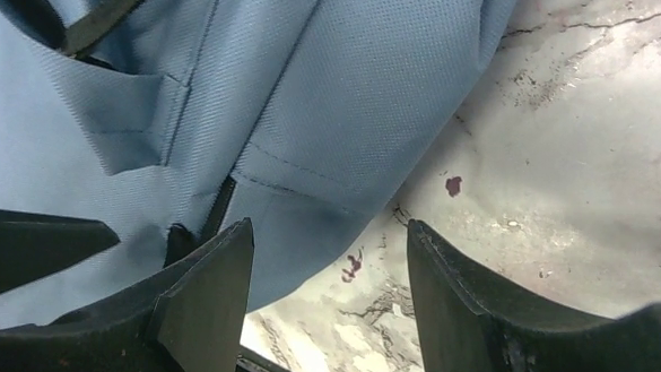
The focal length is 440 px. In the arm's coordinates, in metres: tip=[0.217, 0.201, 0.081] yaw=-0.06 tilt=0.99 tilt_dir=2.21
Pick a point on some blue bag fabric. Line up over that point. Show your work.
Blue bag fabric: pixel (315, 34)
Where the gripper would land: (441, 196)
Gap right in the picture ≈ 0.002 m
Gap up in the picture ≈ 0.063 m
Picture right, in the arm's axes = (cos(yaw), sin(yaw)) = (cos(-0.06), sin(-0.06)) = (0.998, -0.060)
Picture up, in the arm's axes = (-sin(yaw), cos(yaw)) = (0.060, 0.998)
Move = gap right × picture right + gap up × picture up = 0.002 × (0.998, -0.060) + 0.063 × (0.060, 0.998) = (0.006, 0.063) m
Target = tip + move = (0.217, 0.201) + (0.006, 0.063) = (0.223, 0.264) m
Distance to move = √(0.006² + 0.063²) = 0.063 m
Lined up to begin with (within 0.02 m)? 0.063 ≥ 0.02, so no
